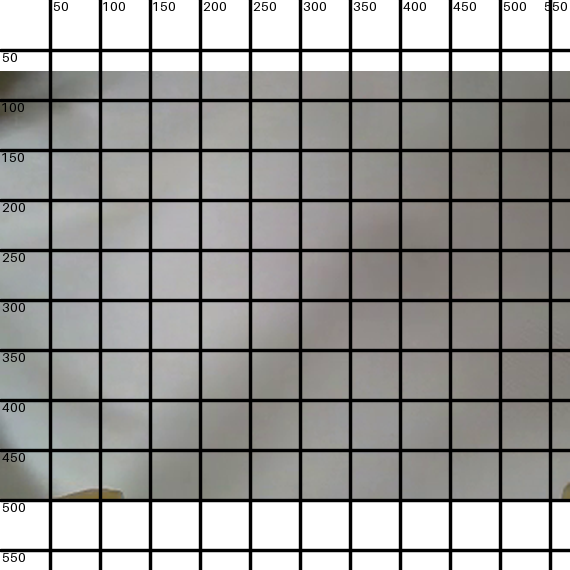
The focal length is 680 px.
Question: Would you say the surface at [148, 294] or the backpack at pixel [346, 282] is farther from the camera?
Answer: I think the surface at [148, 294].

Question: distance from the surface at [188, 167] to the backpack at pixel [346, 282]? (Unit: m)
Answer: That's roughly 0.059 m.

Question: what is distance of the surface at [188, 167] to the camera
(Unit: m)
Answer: 0.206 m from the camera.

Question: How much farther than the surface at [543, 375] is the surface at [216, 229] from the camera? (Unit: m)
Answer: Roughly 0.040 m.

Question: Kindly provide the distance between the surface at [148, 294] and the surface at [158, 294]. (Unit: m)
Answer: My estimate is 0.004 m.

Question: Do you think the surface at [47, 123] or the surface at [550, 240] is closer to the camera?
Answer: The surface at [550, 240] is closest.

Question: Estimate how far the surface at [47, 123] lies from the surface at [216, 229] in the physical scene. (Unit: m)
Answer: ~0.066 m

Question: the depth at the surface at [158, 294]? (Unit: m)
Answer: Roughly 0.224 m.

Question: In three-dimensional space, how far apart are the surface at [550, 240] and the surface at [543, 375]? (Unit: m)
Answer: Looks like 0.034 m.

